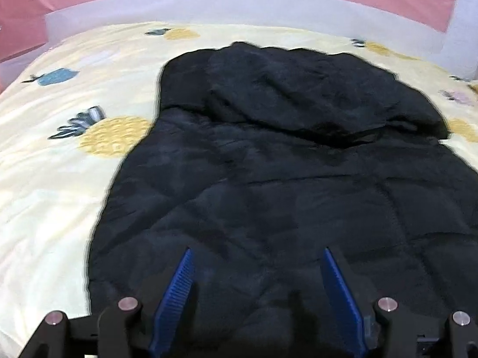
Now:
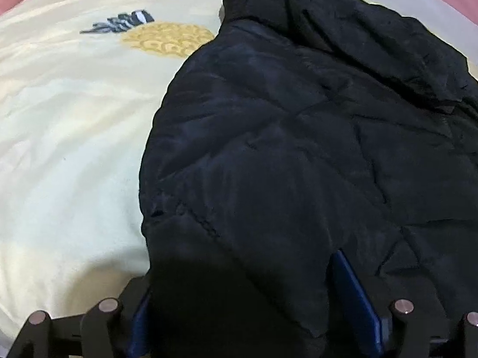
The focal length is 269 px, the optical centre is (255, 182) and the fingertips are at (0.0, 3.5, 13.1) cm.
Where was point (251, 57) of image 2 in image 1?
[159, 156]
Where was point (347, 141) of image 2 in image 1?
[235, 210]
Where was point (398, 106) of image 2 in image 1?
[294, 159]
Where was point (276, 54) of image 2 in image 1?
[186, 145]
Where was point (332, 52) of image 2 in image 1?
[244, 121]
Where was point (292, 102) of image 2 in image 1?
[190, 190]
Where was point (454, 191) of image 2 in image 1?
[348, 228]
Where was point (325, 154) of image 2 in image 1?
[213, 228]
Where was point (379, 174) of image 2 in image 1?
[264, 232]
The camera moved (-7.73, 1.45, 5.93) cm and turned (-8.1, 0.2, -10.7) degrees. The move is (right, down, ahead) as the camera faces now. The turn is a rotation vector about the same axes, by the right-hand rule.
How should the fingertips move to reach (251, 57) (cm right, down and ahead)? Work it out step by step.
In image 1: (159, 156)
Lens distortion: large, but it has little effect on this depth
Corrected for the turn = (159, 156) rotated by (8.1, -0.2, 10.7) degrees = (165, 99)
Parallax in x = 165 - 251 = -86 px
Pixels from centre = 165 - 255 = -90 px
Depth = (focal length * move right - pixels from centre * move ahead) / parallax = (269 * (-7.73) - (-90) * 5.93) / (-86) = (-2079.37 - (-533.7)) / (-86) = -1545.67 / (-86) = 18.0 cm
Right of the camera ~ -0.3 cm
Down from the camera ~ -9.0 cm
Offset = (right, down, depth) - fingertips = (-0.3, -9.0, 18.0) - (0.0, 3.5, 13.1) = (-0.3, -12.5, 4.9) cm
If I closed now, would that point be between the fingertips? no
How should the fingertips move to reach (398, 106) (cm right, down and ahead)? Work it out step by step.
In image 1: (294, 159)
Lens distortion: too large to triangulate
Depth ~ 21.6 cm
Right of the camera ~ 13.2 cm
Down from the camera ~ -7.0 cm
Offset = (right, down, depth) - fingertips = (13.2, -7.0, 21.6) - (0.0, 3.5, 13.1) = (13.2, -10.5, 8.5) cm
If I closed now, would that point be between the fingertips? no
